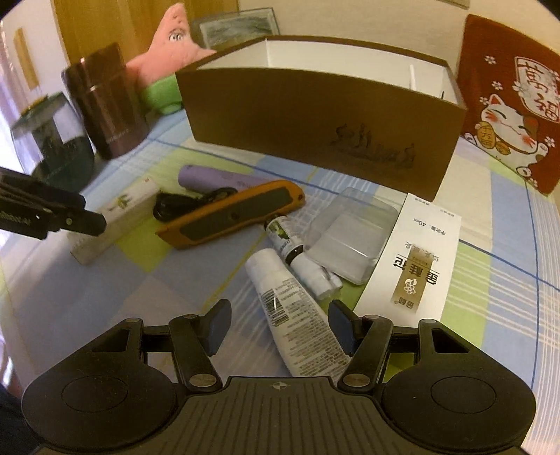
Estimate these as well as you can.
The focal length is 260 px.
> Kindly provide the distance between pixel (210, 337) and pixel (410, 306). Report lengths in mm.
128 millimeters
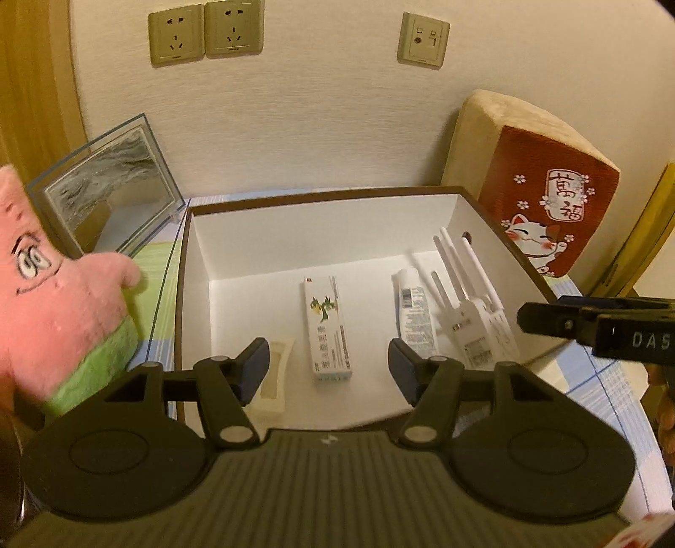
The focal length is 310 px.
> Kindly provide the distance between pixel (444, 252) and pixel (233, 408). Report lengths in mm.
329 millimeters
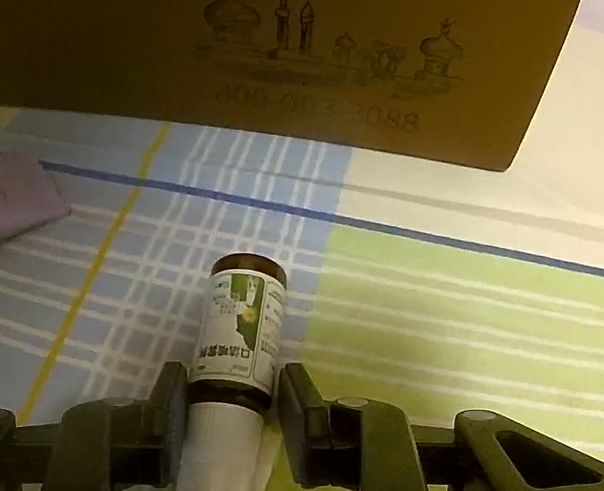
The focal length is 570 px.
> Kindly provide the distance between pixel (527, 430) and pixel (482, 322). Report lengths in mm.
101 millimeters
